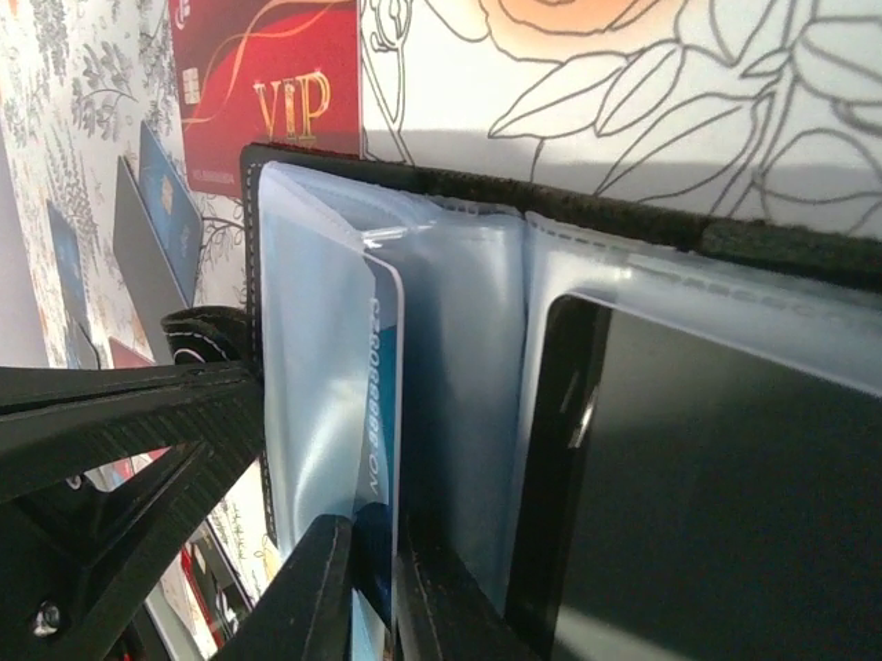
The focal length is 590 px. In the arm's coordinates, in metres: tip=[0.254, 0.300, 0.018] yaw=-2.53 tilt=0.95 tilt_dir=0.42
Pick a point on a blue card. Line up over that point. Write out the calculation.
Blue card: at (166, 196)
Going straight down, the gripper lands at: (381, 546)
Error right in the picture ≈ -0.125 m
Error up in the picture ≈ 0.050 m
Picture right, in the arm's axes = (cos(yaw), sin(yaw)) = (cos(-2.53), sin(-2.53)) = (-0.819, -0.574)
Picture up, in the arm's axes = (-sin(yaw), cos(yaw)) = (0.574, -0.819)
Move = error right × picture right + error up × picture up = -0.125 × (-0.819, -0.574) + 0.050 × (0.574, -0.819) = (0.131, 0.031) m
New position = tip + move = (0.254, 0.300) + (0.131, 0.031) = (0.385, 0.331) m
Length of the move = √(0.131² + 0.031²) = 0.135 m
Lined up to begin with (within 0.02 m)? 0.135 ≥ 0.02, so no
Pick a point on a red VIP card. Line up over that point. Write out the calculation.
Red VIP card: at (266, 51)
Going straight down, the gripper lands at: (381, 546)
Error right in the picture ≈ -0.049 m
Error up in the picture ≈ 0.080 m
Picture right, in the arm's axes = (cos(yaw), sin(yaw)) = (cos(-2.53), sin(-2.53)) = (-0.819, -0.574)
Picture up, in the arm's axes = (-sin(yaw), cos(yaw)) = (0.574, -0.819)
Move = error right × picture right + error up × picture up = -0.049 × (-0.819, -0.574) + 0.080 × (0.574, -0.819) = (0.086, -0.037) m
New position = tip + move = (0.254, 0.300) + (0.086, -0.037) = (0.340, 0.263) m
Length of the move = √(0.086² + (-0.037)²) = 0.094 m
Lined up to begin with (within 0.02 m)? 0.094 ≥ 0.02, so no
